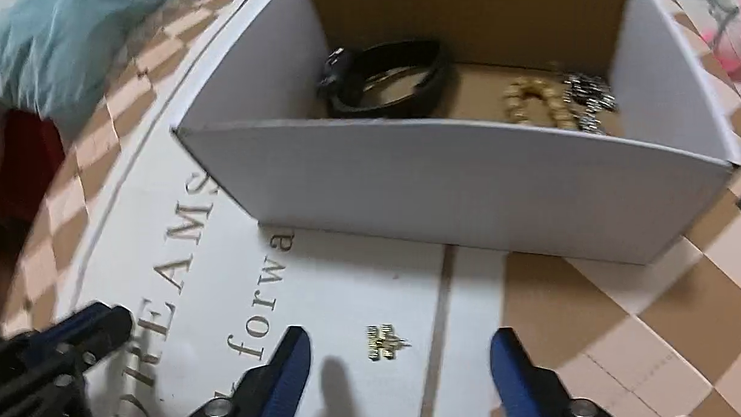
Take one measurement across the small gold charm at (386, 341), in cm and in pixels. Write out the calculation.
Real size: about 1.5 cm
Edges: (367, 343), (407, 340)
Size in the image = sqrt((407 - 367)^2 + (343 - 340)^2) = 40 px
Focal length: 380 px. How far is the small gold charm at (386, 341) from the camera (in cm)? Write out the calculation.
Depth = focal length * real size / size in the image = 380 * 1.5 / 40 = 14.2 cm
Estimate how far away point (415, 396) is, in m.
0.126
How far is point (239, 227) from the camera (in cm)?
17.2
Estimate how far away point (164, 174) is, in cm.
20.1
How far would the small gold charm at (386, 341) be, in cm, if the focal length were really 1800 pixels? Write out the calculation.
Depth = focal length * real size / size in the image = 1800 * 1.5 / 40 = 67.5 cm
